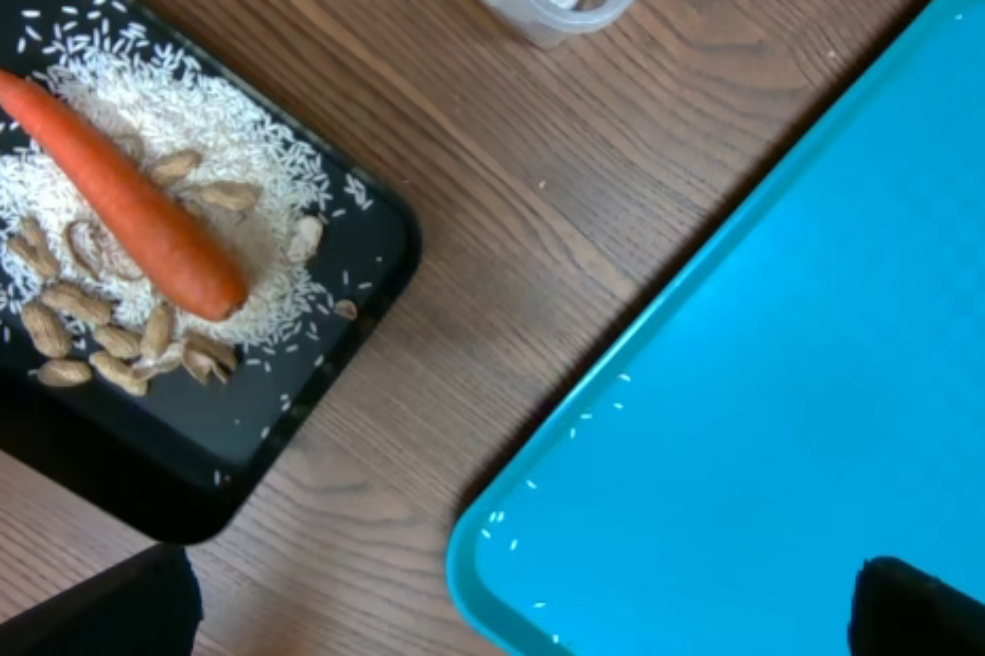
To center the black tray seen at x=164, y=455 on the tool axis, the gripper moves 0.173 meters to the left and 0.122 meters down.
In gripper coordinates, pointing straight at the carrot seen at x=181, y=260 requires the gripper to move down.
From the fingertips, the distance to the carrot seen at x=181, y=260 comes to 0.238 meters.
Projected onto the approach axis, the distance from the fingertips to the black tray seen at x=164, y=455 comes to 0.199 meters.
